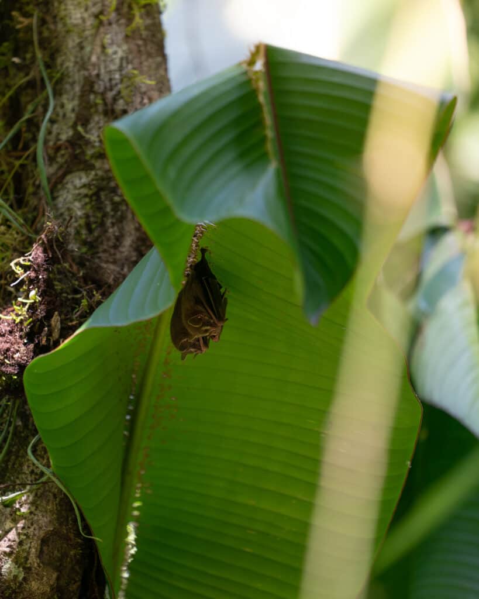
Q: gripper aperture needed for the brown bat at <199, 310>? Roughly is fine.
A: 3 cm.
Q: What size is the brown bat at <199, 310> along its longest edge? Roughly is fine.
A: 7 cm.
